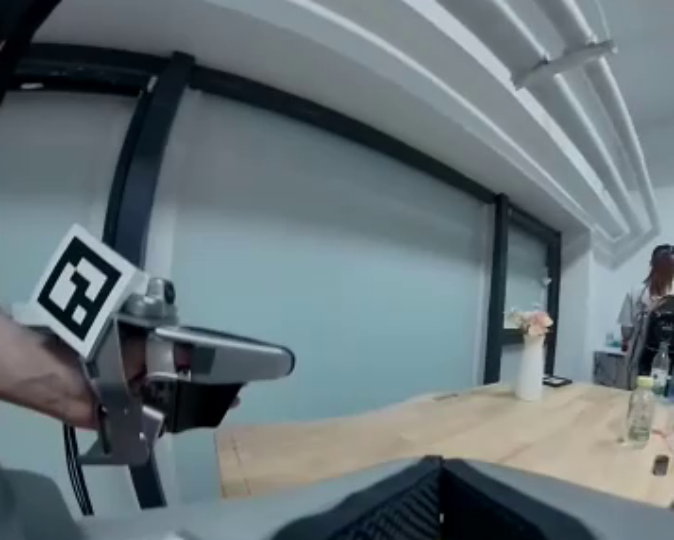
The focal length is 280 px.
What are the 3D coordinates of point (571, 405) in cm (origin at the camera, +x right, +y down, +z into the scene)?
(77.1, 45.2, 67.2)

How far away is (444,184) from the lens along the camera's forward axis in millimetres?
1532

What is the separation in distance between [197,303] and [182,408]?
2.711ft

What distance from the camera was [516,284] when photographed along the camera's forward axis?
5.939ft

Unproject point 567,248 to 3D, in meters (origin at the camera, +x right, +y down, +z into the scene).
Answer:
(1.948, -0.267, 1.952)

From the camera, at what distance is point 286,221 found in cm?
115.2

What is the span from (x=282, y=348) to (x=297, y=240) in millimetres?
953

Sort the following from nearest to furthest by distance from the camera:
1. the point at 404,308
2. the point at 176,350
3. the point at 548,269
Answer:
the point at 176,350
the point at 404,308
the point at 548,269

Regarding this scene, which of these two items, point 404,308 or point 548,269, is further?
point 548,269

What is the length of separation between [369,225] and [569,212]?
151.3 centimetres

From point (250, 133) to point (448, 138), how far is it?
827mm

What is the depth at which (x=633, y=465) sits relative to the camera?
0.919 feet

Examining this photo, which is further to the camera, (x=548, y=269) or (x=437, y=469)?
(x=548, y=269)

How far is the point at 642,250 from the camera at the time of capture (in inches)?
76.95

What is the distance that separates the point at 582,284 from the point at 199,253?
8.488 ft

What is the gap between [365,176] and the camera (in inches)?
51.65

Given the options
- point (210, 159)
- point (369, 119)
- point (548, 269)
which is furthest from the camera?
point (548, 269)

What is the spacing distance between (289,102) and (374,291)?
850mm

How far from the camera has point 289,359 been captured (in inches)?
9.36

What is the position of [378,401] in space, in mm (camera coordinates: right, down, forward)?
(171, 615, 1254)

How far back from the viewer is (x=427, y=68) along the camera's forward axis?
105.6 cm

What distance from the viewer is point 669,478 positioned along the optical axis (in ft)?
0.65

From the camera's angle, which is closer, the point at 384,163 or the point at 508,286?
the point at 384,163
